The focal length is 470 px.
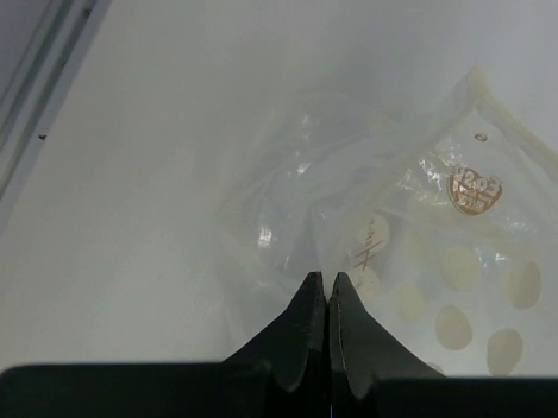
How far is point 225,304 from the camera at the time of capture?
388mm

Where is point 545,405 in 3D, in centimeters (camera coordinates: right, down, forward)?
(1.8, 1.4, 3.0)

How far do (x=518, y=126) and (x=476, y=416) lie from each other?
16.29 inches

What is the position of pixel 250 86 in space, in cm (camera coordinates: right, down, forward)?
(-2.4, -10.5, 40.6)

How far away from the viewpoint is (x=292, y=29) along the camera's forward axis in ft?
1.342

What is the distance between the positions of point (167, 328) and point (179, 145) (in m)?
0.153

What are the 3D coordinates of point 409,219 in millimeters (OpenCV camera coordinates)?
(104, 8, 361)

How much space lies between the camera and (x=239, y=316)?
0.384 m

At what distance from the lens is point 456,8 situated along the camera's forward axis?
40.1 centimetres

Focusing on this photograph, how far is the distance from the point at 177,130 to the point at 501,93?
28.1 cm

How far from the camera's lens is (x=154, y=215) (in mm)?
400

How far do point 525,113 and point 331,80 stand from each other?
0.171 m

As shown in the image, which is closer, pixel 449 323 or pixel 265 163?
pixel 449 323

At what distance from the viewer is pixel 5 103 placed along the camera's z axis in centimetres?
42.5

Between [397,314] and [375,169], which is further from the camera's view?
[375,169]

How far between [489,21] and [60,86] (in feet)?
1.240

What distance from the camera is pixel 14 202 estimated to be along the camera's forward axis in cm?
41.1

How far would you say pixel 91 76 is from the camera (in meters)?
0.418

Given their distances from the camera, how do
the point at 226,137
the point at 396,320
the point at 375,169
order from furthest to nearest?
1. the point at 226,137
2. the point at 375,169
3. the point at 396,320

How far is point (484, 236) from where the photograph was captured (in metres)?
0.374

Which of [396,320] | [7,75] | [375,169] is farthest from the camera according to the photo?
[7,75]

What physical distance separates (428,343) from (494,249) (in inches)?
3.91

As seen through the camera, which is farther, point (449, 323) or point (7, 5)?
point (7, 5)
